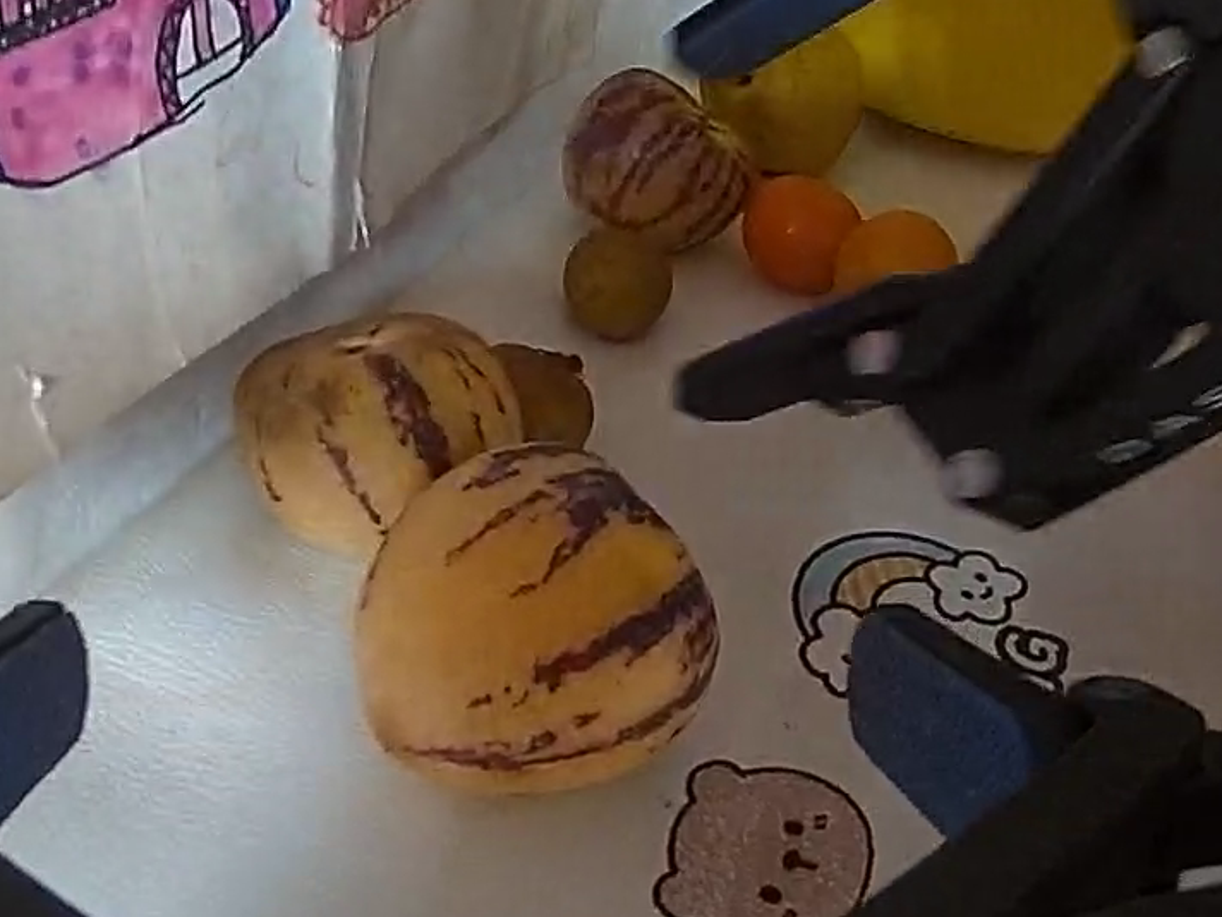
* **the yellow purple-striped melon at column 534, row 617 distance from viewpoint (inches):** 6.5
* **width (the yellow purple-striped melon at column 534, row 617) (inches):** 2.0
